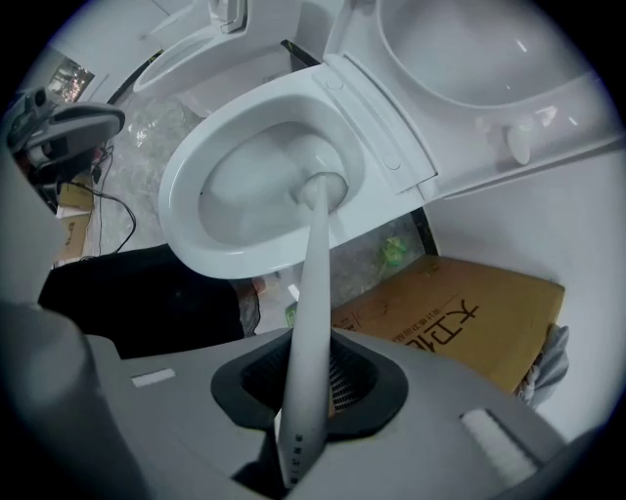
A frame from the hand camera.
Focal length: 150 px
| depth reading for the bowl at x=181, y=196 | 0.23m |
| depth reading for the white toilet brush handle at x=310, y=322 | 0.09m |
| depth reading for pixel x=395, y=146 | 0.20m |
| depth reading for pixel x=294, y=283 | 0.67m |
| depth reading for pixel x=262, y=281 | 0.66m |
| depth reading for pixel x=267, y=265 | 0.23m |
| spatial distance pixel x=395, y=146 to the white toilet brush handle at x=310, y=322 | 0.29m |
